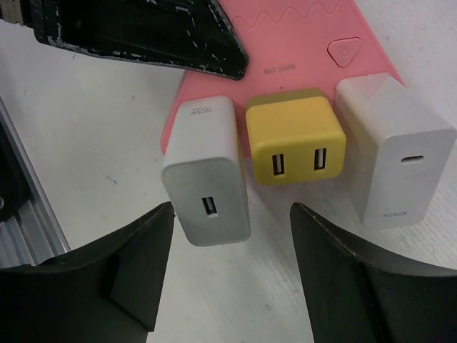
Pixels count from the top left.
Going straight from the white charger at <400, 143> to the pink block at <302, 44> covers 64 millimeters.
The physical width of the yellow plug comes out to 38 millimeters.
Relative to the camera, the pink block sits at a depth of 131 millimeters.
